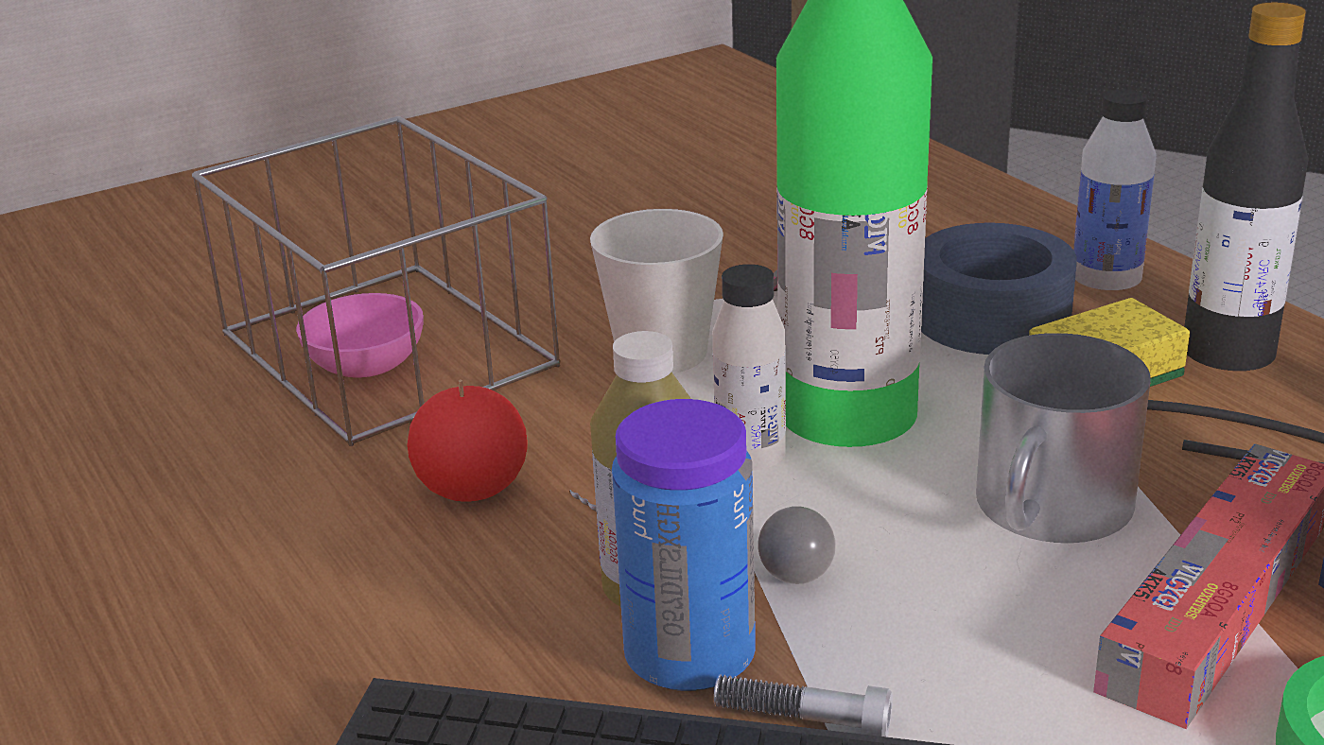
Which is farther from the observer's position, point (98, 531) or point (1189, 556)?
point (98, 531)

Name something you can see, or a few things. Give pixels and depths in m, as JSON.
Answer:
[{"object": "bowl", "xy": [362, 331], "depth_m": 1.140}, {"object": "cup", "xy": [662, 285], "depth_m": 1.045}]

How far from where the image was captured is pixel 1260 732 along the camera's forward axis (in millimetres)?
768

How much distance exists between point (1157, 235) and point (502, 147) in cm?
185.3

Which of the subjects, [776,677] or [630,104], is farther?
[630,104]

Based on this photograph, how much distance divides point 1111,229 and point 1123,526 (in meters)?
0.30

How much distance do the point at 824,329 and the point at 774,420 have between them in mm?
62

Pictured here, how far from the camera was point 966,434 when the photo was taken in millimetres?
1008

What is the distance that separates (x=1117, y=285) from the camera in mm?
1167

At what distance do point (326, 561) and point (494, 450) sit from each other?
112 mm

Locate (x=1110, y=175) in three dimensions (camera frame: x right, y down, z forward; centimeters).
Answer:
(31.0, -13.6, 112.8)

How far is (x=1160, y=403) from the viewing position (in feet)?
3.35

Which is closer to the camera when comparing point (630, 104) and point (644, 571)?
point (644, 571)

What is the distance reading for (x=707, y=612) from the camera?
30.74 inches

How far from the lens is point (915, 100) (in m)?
0.91

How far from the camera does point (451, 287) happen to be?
3.952 ft

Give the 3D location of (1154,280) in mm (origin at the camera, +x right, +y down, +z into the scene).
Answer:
(356, -67, 1180)

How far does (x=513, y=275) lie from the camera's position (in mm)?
1114
